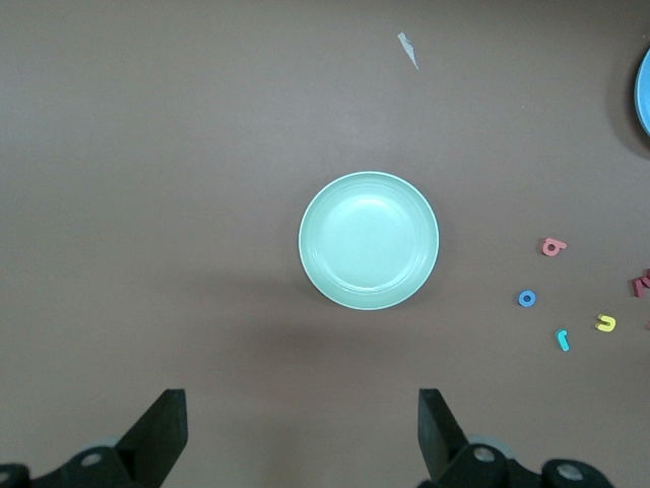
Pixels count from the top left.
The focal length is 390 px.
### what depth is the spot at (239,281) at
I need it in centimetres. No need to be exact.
59 cm

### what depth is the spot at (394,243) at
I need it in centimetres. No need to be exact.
58 cm

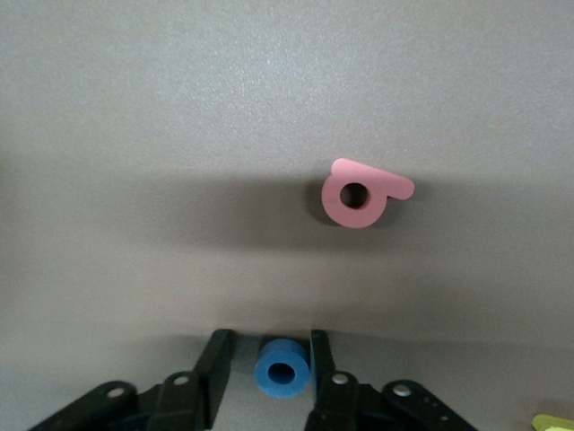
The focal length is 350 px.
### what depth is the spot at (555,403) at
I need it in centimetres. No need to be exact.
16 cm

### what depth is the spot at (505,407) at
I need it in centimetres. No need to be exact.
16 cm

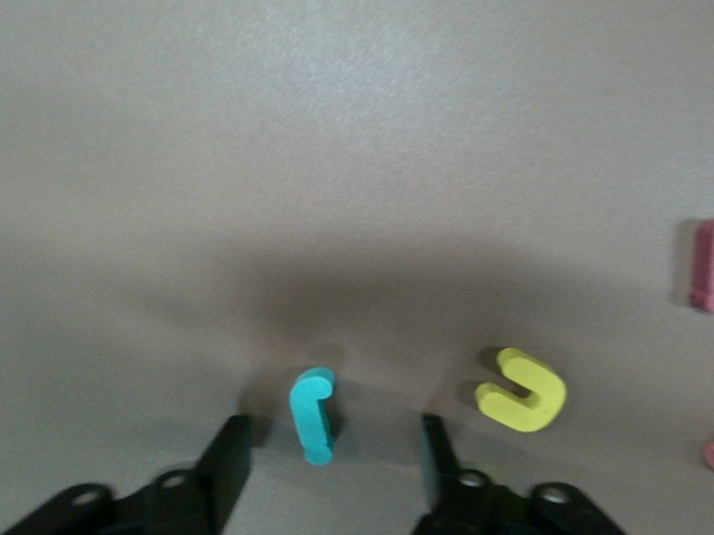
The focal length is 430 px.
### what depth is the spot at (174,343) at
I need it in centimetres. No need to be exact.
15 cm

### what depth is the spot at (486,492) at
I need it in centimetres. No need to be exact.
11 cm

